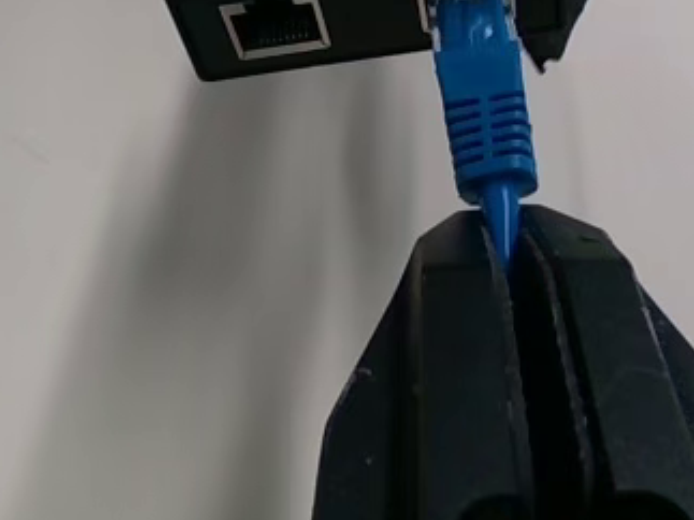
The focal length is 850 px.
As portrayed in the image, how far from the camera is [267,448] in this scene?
0.639 ft

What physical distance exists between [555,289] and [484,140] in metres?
0.03

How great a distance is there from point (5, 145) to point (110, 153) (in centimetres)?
2.3

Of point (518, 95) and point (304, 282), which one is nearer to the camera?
point (518, 95)

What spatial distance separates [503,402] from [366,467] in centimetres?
1.1

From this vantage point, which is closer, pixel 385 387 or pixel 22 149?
pixel 385 387

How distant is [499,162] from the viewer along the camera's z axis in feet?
0.31

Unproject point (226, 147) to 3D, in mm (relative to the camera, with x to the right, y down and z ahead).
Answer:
(-32, -30, 228)

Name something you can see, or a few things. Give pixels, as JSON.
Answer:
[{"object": "blue Ethernet cable", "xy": [486, 106]}]

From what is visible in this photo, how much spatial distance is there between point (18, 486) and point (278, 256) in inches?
3.22

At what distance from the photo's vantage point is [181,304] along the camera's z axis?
199 millimetres

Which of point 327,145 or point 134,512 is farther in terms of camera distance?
point 327,145

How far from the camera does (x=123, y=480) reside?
174 millimetres

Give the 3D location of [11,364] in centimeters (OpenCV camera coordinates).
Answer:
(-6.4, 2.0, 17.2)

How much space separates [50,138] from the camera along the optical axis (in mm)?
199

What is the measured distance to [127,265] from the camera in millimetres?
196

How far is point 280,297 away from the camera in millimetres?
214

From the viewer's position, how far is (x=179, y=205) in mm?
211
